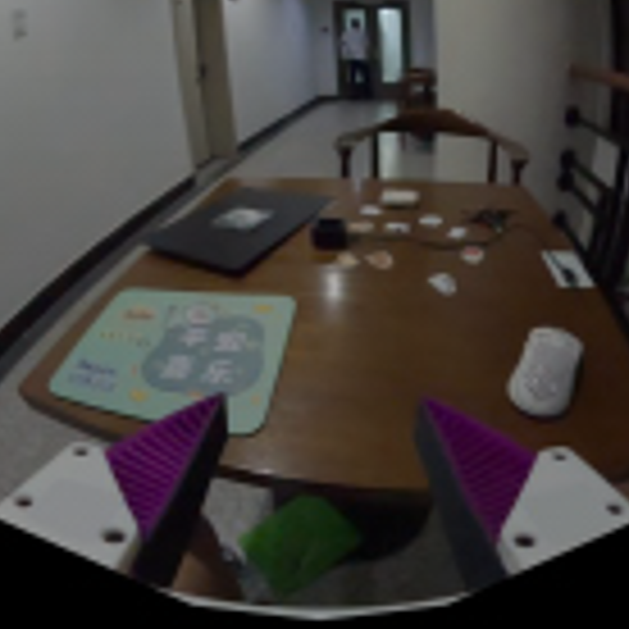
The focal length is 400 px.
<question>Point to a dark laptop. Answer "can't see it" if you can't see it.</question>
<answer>(234,225)</answer>
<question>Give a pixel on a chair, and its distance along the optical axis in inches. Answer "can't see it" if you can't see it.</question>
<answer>(426,120), 52.7 inches</answer>
